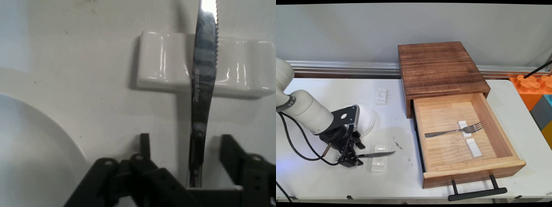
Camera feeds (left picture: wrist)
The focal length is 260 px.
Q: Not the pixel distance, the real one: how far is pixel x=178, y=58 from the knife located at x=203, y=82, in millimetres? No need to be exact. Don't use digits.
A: Twenty-five millimetres.
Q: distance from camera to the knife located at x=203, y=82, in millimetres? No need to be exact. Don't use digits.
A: One hundred eighty-six millimetres.
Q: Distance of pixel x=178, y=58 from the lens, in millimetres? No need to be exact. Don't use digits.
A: One hundred ninety-one millimetres.
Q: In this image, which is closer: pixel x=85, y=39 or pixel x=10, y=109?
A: Pixel x=10, y=109.
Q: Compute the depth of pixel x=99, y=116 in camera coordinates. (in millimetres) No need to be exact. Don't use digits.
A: One hundred ninety-nine millimetres.
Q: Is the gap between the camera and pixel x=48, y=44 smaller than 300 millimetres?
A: Yes.
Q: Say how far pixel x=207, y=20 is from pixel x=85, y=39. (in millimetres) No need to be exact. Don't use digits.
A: Ninety-two millimetres.
